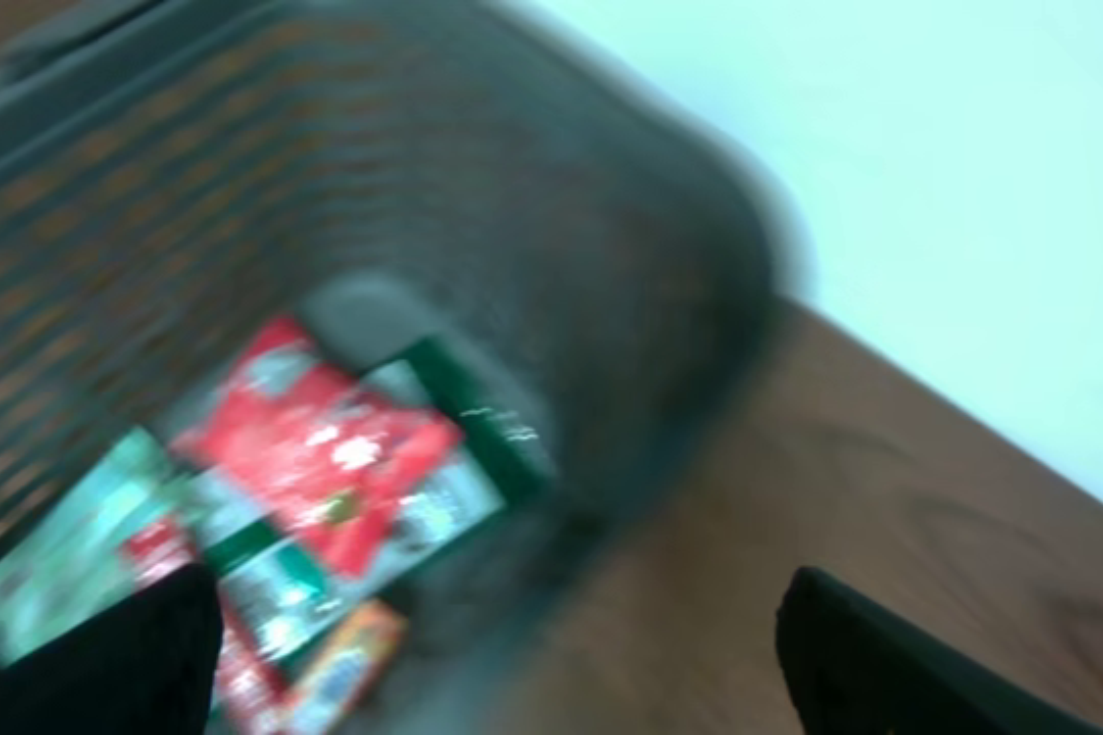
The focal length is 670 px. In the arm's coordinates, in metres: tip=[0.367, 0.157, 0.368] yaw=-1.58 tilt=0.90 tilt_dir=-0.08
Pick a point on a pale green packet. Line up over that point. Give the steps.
Pale green packet: pixel (62, 578)
Spot straight below the gripper: (435, 664)
Gap right in the picture ≈ -0.222 m
Gap up in the picture ≈ 0.040 m
Picture right, in the arm's axes = (cos(yaw), sin(yaw)) = (cos(-1.58), sin(-1.58)) = (-0.009, -1.000)
Picture up, in the arm's axes = (-sin(yaw), cos(yaw)) = (1.000, -0.009)
Move = gap right * picture right + gap up * picture up = -0.222 * (-0.009, -1.000) + 0.040 * (1.000, -0.009) = (0.042, 0.222) m
New position = tip + move = (0.367, 0.157) + (0.042, 0.222) = (0.409, 0.379) m
Length of the move = sqrt(0.042^2 + 0.222^2) = 0.226 m
Lined up already (within 0.02 m)? 0.226 >= 0.02, so no
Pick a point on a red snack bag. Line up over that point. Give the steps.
Red snack bag: pixel (323, 450)
Spot straight below the gripper: (435, 664)
Gap right in the picture ≈ -0.078 m
Gap up in the picture ≈ 0.121 m
Picture right, in the arm's axes = (cos(yaw), sin(yaw)) = (cos(-1.58), sin(-1.58)) = (-0.009, -1.000)
Picture up, in the arm's axes = (-sin(yaw), cos(yaw)) = (1.000, -0.009)
Move = gap right * picture right + gap up * picture up = -0.078 * (-0.009, -1.000) + 0.121 * (1.000, -0.009) = (0.122, 0.077) m
New position = tip + move = (0.367, 0.157) + (0.122, 0.077) = (0.489, 0.234) m
Length of the move = sqrt(0.122^2 + 0.077^2) = 0.144 m
Lined up already (within 0.02 m)? 0.144 >= 0.02, so no
